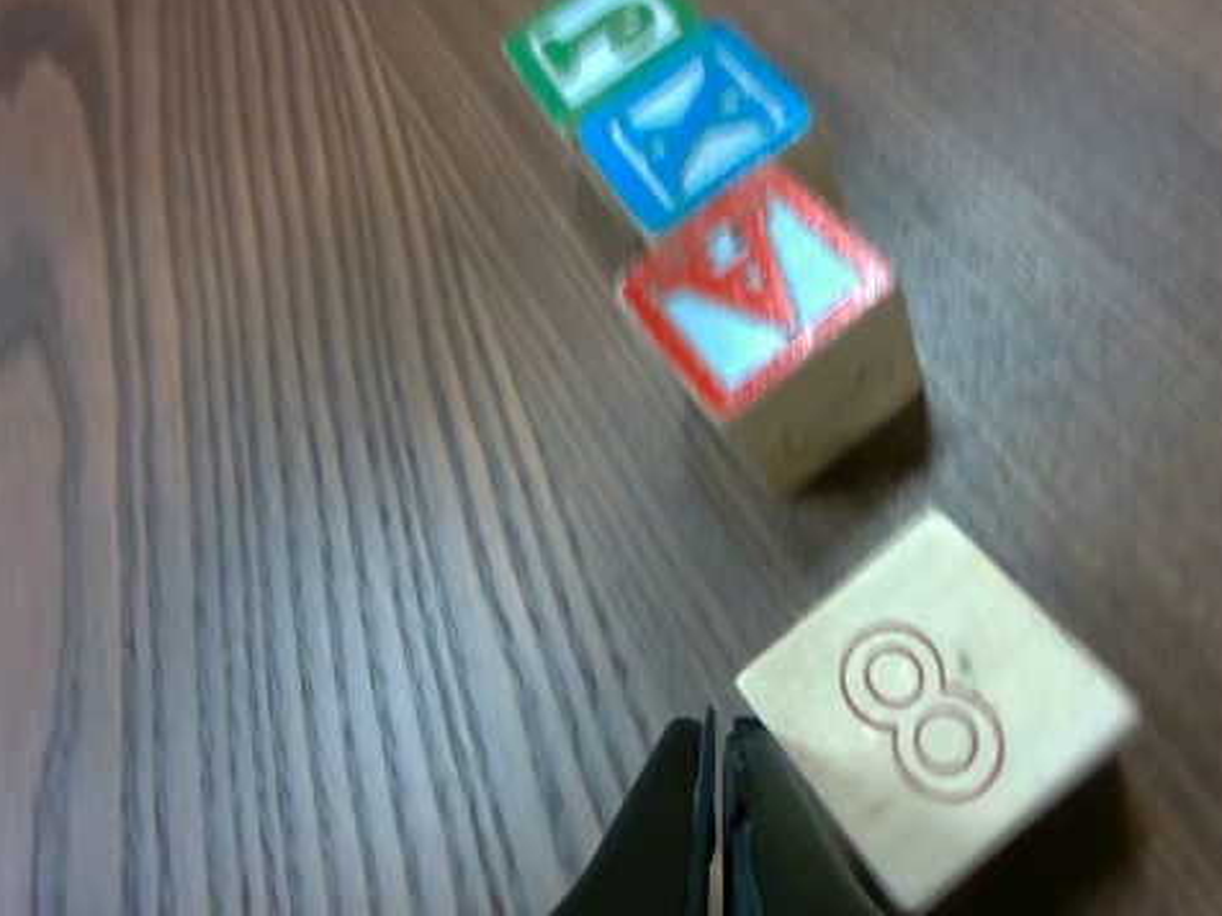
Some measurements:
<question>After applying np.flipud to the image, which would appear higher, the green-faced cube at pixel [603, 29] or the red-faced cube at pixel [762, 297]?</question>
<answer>The red-faced cube</answer>
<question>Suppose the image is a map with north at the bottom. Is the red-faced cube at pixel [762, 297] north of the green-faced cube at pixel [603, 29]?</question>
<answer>Yes</answer>
